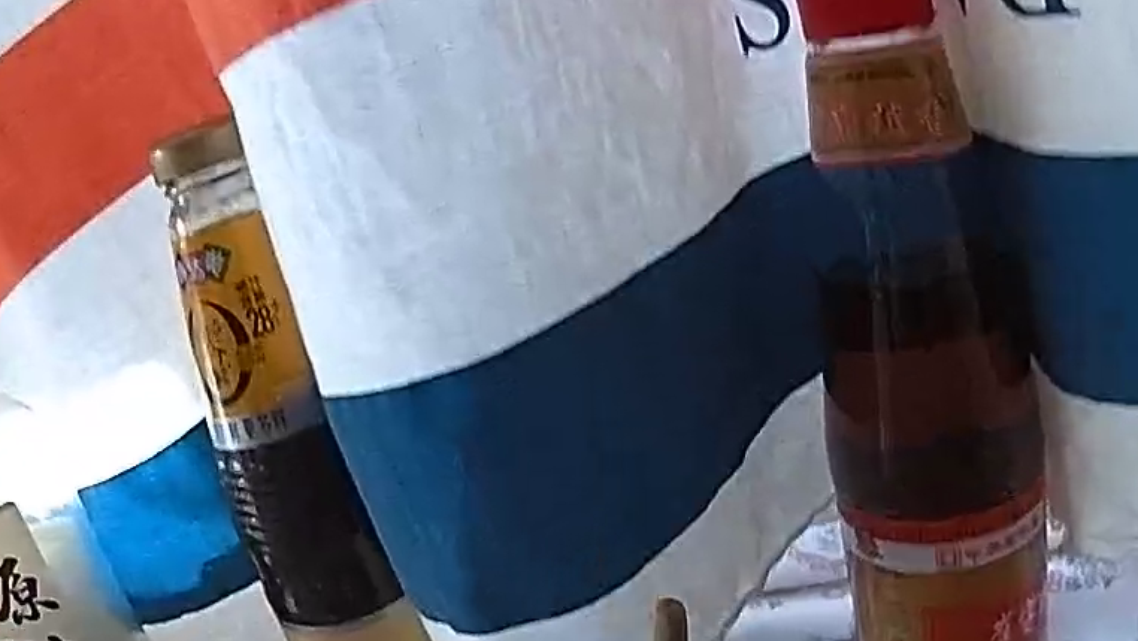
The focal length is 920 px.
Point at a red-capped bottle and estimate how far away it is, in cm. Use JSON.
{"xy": [923, 314], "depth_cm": 22.7}
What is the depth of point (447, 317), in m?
0.180
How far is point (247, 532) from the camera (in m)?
0.253
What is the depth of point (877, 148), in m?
0.213
